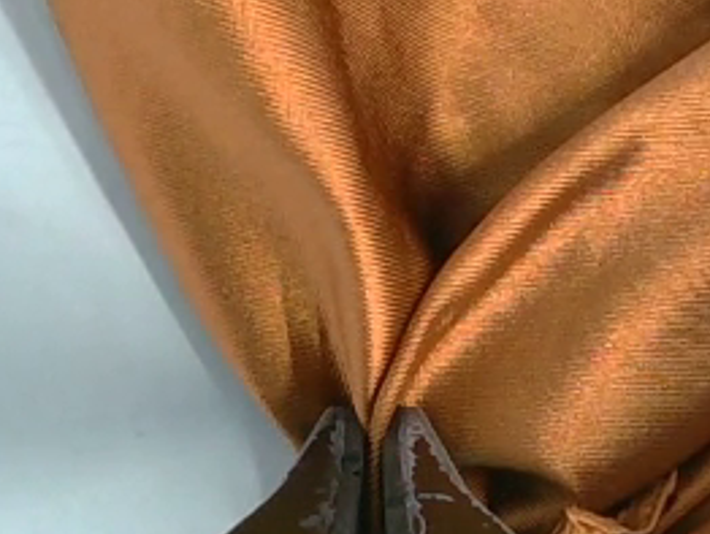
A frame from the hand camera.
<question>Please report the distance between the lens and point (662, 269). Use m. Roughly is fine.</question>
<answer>0.15</answer>
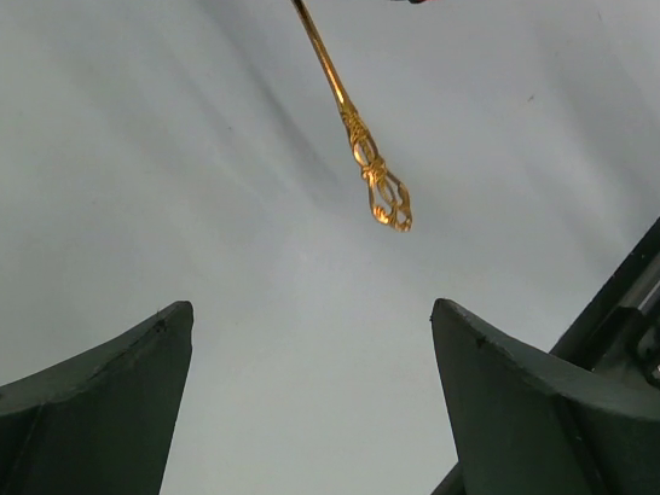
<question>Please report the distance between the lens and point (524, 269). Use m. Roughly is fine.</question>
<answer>0.37</answer>
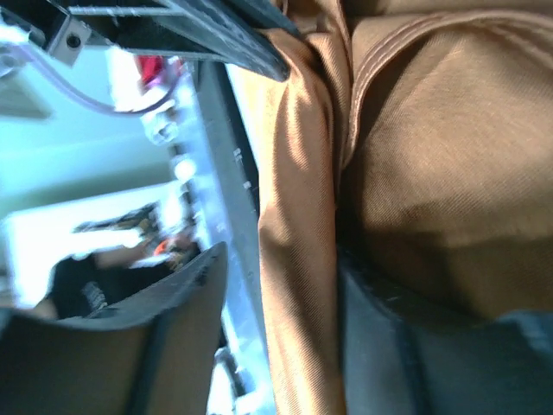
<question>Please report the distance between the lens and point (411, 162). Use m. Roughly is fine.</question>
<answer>0.10</answer>
